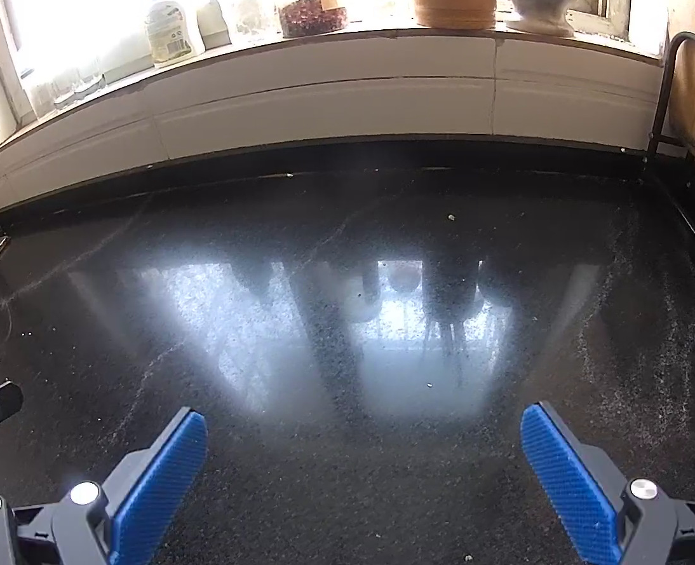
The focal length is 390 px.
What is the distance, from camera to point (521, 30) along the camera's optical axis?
339 millimetres

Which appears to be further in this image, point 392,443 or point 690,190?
point 690,190

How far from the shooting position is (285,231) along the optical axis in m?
0.408

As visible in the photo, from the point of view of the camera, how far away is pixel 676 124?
12.66 inches

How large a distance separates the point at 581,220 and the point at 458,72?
0.213 metres

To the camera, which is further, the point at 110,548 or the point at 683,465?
the point at 683,465

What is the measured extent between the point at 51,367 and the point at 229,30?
0.449 meters

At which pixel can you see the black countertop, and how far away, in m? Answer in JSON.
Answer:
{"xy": [364, 521], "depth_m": 0.199}

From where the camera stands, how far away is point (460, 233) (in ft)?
1.205

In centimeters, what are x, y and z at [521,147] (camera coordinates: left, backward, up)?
(-20.8, -42.0, 16.6)

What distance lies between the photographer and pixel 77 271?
0.429 meters

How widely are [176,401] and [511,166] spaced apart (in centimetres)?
44.2

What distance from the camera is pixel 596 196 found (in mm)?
392

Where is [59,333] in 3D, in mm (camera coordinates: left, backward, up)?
(328, -352, -52)

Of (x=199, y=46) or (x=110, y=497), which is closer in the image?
(x=110, y=497)

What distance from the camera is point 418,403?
250mm

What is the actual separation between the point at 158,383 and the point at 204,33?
1.494 ft

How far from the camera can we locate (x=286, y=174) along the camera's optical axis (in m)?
0.497
